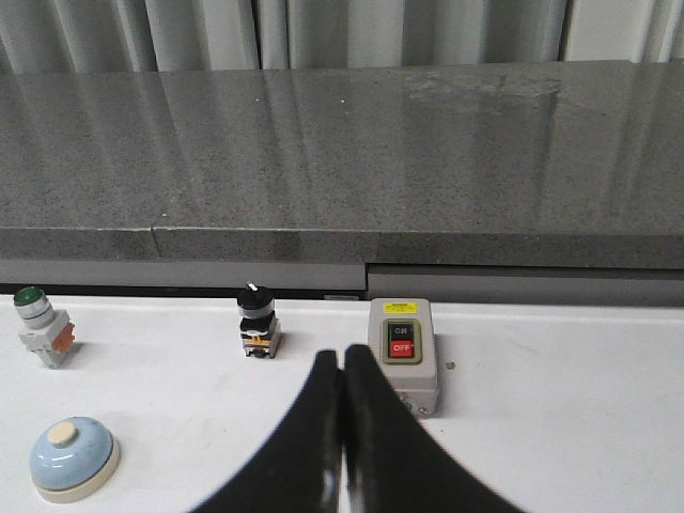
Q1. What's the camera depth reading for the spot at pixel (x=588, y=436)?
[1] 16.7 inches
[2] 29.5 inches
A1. [1] 16.7 inches

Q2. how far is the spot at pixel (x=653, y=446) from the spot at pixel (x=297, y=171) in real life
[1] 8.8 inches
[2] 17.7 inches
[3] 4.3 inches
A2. [2] 17.7 inches

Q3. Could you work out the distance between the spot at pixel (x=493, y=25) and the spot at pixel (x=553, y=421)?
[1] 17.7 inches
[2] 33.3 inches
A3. [2] 33.3 inches

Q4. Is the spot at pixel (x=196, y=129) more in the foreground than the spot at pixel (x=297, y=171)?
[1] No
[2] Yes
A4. [1] No

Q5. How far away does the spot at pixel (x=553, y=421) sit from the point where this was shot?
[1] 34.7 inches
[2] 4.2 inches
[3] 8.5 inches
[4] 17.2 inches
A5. [4] 17.2 inches

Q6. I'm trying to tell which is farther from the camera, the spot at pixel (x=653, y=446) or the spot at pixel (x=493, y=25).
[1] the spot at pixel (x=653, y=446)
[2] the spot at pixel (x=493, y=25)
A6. [2] the spot at pixel (x=493, y=25)

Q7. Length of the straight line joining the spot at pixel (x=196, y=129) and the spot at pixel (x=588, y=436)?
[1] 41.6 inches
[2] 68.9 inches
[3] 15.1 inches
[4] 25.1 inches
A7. [4] 25.1 inches

